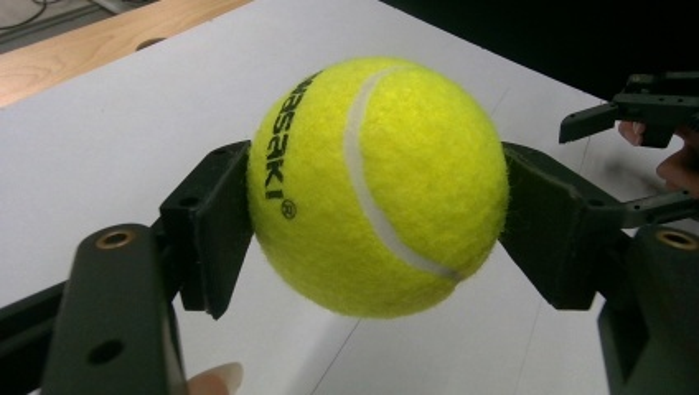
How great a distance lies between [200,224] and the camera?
0.073 metres

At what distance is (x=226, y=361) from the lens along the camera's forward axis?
0.594ft

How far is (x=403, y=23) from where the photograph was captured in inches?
17.54

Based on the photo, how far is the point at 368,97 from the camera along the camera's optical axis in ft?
0.255

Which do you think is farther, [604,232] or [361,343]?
[361,343]

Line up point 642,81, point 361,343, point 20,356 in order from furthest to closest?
1. point 642,81
2. point 361,343
3. point 20,356

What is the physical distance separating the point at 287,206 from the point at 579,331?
0.757ft

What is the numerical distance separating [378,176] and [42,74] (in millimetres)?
393

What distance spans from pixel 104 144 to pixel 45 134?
4.2 cm

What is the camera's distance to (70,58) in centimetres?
34.2

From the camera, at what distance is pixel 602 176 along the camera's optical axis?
0.327 meters

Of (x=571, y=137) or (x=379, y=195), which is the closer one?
(x=379, y=195)

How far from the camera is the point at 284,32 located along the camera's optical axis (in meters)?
0.392

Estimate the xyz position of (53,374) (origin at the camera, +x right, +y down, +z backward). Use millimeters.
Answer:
(-38, 23, -46)

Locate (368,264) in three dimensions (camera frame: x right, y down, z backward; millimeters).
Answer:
(5, 15, -78)

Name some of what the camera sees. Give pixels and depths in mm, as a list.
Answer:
- tennis ball (378, 186): 74 mm

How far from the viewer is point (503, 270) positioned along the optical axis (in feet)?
0.801
